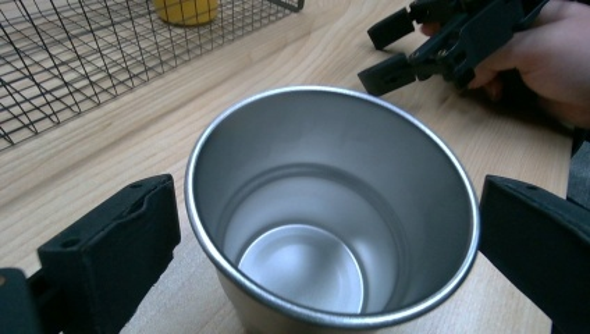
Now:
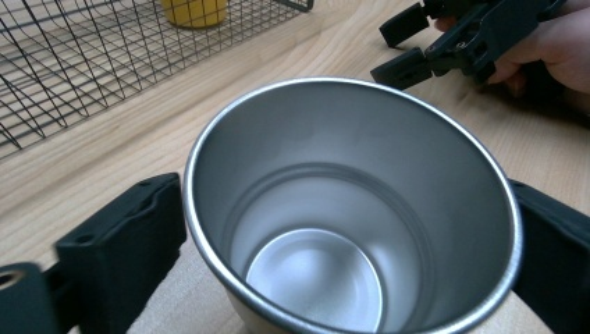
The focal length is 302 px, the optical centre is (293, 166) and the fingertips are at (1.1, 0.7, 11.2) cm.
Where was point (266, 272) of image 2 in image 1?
[256, 264]
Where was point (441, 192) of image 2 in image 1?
[416, 192]
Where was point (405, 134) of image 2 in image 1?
[385, 138]
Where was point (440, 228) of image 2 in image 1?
[415, 226]
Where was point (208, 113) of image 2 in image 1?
[200, 111]
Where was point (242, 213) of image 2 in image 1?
[236, 208]
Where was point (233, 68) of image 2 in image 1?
[224, 67]
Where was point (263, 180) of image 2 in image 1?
[255, 178]
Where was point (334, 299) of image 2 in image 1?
[320, 290]
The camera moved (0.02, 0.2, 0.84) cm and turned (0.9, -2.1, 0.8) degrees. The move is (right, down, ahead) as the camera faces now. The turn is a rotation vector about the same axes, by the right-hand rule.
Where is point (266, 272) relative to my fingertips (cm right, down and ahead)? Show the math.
In image 1: (256, 264)
Lens distortion: small
Corrected for the turn = (256, 264) rotated by (-0.9, 2.1, -0.8) degrees = (268, 269)
Parallax in y = 269 - 272 = -3 px, too small to triangulate
Depth ≈ 13.0 cm
Right of the camera = (x - centre x) * depth / focal length = (266 - 293) * 13.0 / 302 = -1.2 cm
Down from the camera = (y - centre y) * depth / focal length = (272 - 166) * 13.0 / 302 = 4.6 cm
From the fingertips = (right, down, depth) - fingertips = (-1.2, 4.6, 13.0) - (1.1, 0.7, 11.2) = (-2.3, 3.9, 1.8) cm
Would closing now pinch that exact spot? no
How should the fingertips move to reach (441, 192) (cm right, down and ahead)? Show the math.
In image 1: (416, 192)
Lens distortion: small
Corrected for the turn = (416, 192) rotated by (-0.9, 2.1, -0.8) degrees = (430, 195)
Parallax in x = 430 - 441 = -11 px
Pixels from centre = 430 - 293 = 137 px
Depth = (focal length * move right - pixels from centre * move ahead) / parallax = (302 * 0.02 - 137 * 0.84) / (-11) = (6.04 - 115.08) / (-11) = -109.04 / (-11) = 9.9 cm
Right of the camera = (x - centre x) * depth / focal length = (441 - 293) * 9.9 / 302 = 4.9 cm
Down from the camera = (y - centre y) * depth / focal length = (192 - 166) * 9.9 / 302 = 0.9 cm
From the fingertips = (right, down, depth) - fingertips = (4.9, 0.9, 9.9) - (1.1, 0.7, 11.2) = (3.8, 0.2, -1.3) cm
Would closing now pinch that exact spot? maybe
